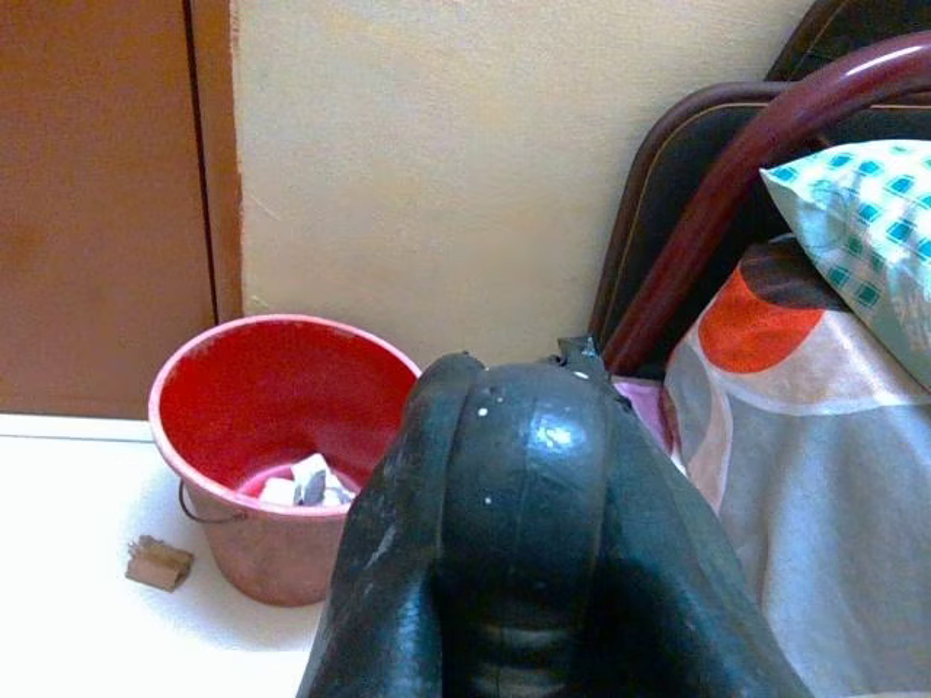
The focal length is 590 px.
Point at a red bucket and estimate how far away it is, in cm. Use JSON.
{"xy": [266, 391], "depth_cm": 74.4}
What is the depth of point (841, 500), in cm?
42.3
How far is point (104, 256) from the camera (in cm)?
68.1
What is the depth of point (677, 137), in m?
0.58
